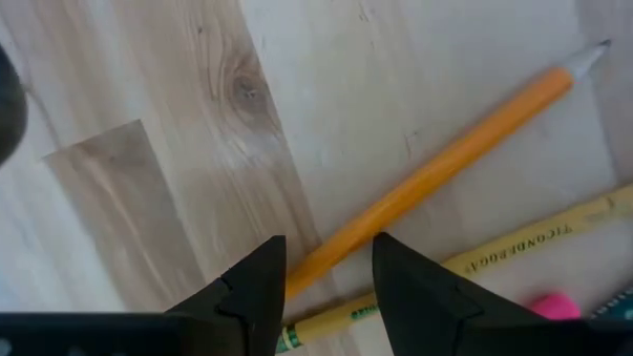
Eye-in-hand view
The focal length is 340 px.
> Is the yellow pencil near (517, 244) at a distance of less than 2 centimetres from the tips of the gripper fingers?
no
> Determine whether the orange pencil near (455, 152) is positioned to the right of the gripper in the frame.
yes
